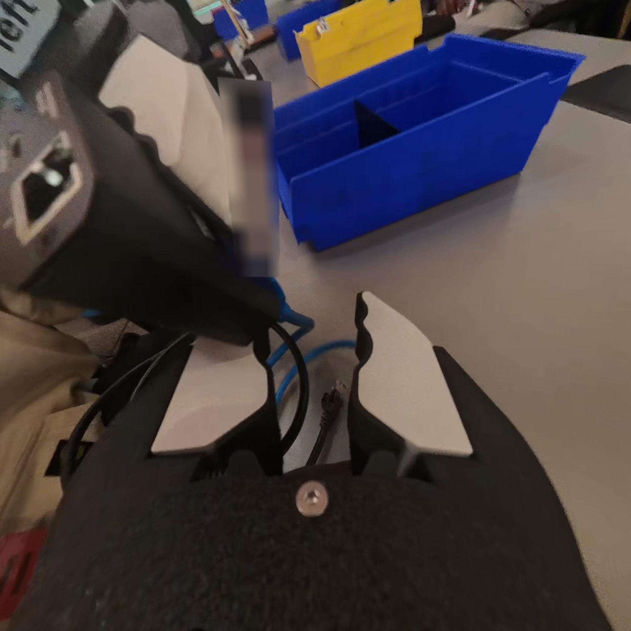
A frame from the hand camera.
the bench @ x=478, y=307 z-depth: 234 mm
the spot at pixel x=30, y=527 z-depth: 253 mm
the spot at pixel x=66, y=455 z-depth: 239 mm
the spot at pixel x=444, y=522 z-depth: 46 mm
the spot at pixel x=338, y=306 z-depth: 274 mm
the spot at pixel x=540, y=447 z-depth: 169 mm
